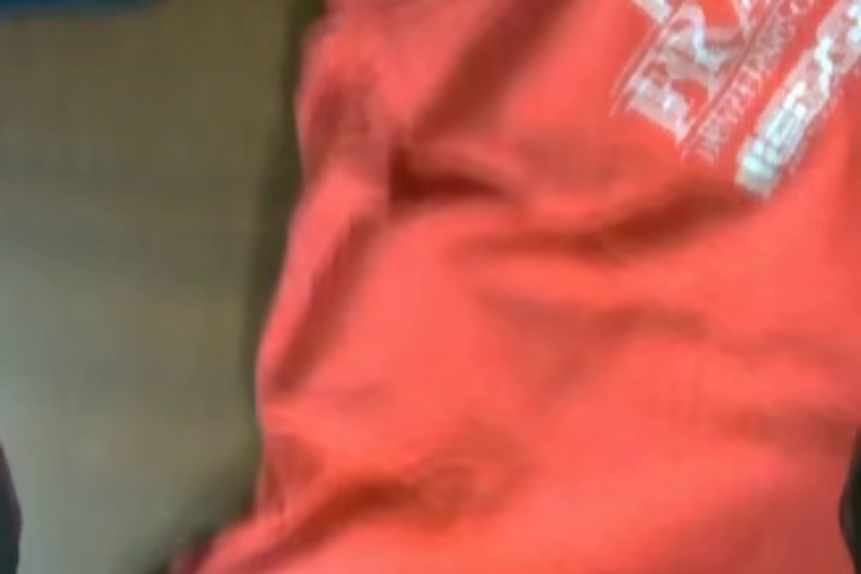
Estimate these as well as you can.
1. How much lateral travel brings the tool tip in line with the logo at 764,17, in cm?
Right by 11.1 centimetres.
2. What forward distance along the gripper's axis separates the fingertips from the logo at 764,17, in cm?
About 21.2 centimetres.
